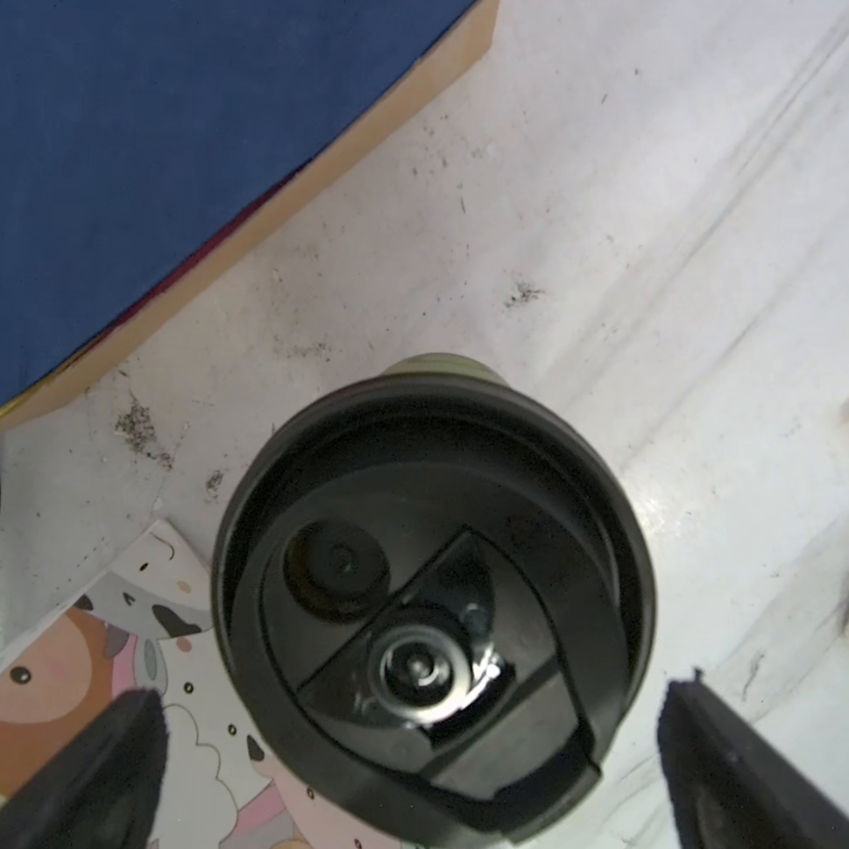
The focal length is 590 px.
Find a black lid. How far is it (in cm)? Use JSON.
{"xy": [436, 590], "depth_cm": 9.6}
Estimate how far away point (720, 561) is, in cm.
22.5
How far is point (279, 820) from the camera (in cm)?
18.0
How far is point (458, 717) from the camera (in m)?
0.101
